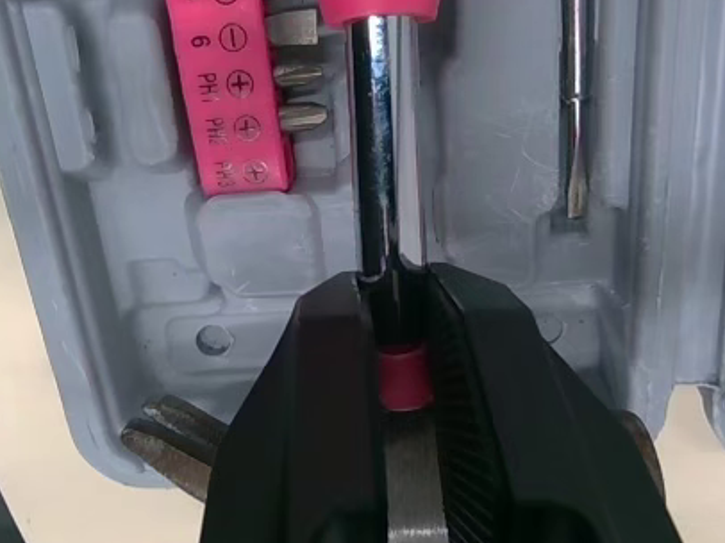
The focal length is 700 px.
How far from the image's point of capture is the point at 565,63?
0.119 meters

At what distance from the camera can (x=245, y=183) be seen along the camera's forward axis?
0.416ft

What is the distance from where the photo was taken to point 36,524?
0.590ft

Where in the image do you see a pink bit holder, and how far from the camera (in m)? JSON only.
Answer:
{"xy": [231, 43], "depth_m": 0.116}

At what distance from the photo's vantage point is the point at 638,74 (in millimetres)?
118

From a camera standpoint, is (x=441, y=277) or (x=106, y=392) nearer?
(x=441, y=277)

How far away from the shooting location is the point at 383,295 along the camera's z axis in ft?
0.331

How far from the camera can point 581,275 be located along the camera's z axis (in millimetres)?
138

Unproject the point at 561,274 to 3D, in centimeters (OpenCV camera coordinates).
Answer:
(3.8, 0.0, 13.8)

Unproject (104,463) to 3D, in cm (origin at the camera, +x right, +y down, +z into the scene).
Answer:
(-5.3, 3.9, 14.6)

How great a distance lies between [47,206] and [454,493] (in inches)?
3.54

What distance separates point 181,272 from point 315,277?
0.028m

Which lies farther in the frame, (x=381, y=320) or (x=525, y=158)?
(x=525, y=158)

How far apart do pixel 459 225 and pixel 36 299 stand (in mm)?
81

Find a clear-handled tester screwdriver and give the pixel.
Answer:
[570, 29]

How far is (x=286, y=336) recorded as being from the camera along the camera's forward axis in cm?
8.3

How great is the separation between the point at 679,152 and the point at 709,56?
0.016 metres

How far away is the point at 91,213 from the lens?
0.134m

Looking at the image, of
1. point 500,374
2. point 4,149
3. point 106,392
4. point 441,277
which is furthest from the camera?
point 106,392
